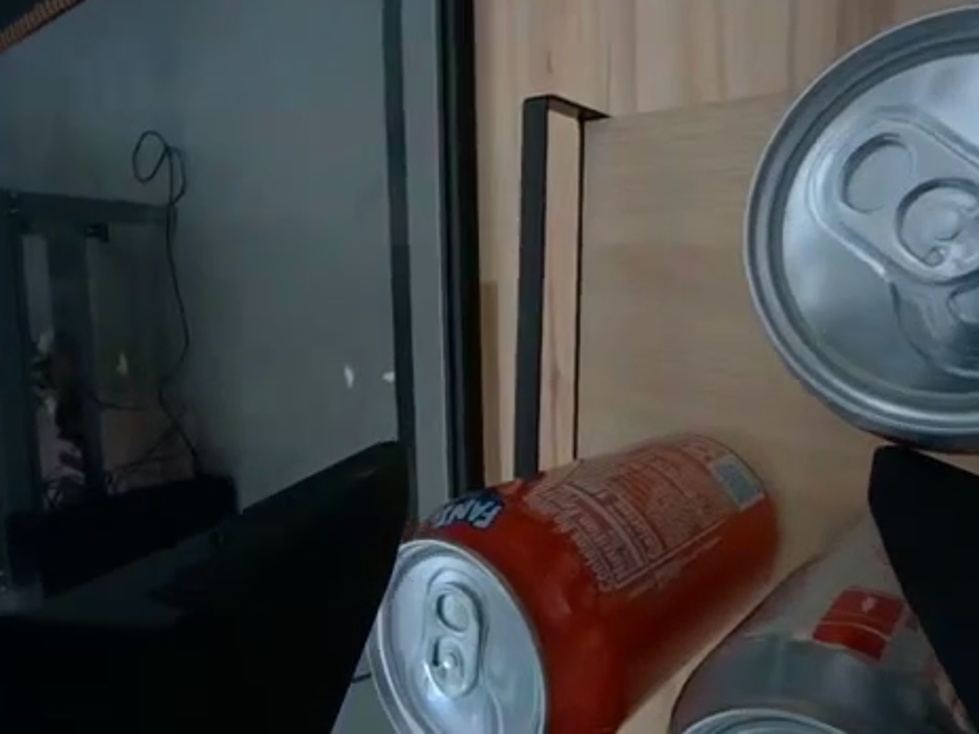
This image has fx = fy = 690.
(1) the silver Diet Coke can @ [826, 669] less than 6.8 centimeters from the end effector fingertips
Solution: Yes.
